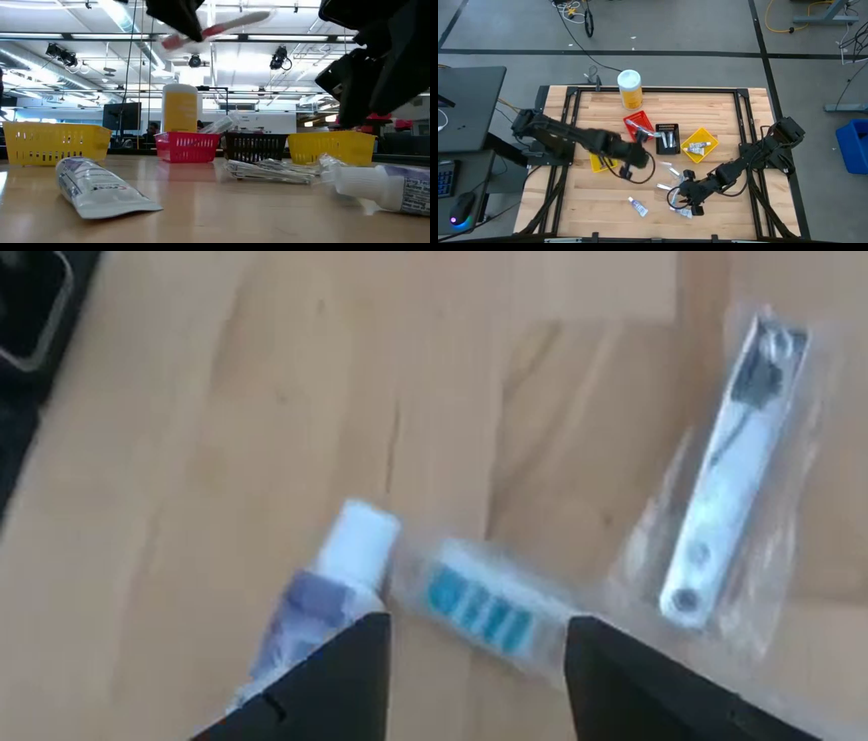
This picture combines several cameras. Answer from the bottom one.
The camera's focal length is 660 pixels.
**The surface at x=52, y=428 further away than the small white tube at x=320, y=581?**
Yes

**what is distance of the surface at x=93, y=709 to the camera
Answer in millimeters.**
173 millimeters

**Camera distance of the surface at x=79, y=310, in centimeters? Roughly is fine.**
23 centimeters

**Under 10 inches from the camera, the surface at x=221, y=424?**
Yes

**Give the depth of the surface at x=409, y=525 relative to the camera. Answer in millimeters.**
178 millimeters

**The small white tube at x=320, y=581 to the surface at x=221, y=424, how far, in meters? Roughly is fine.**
0.07 meters

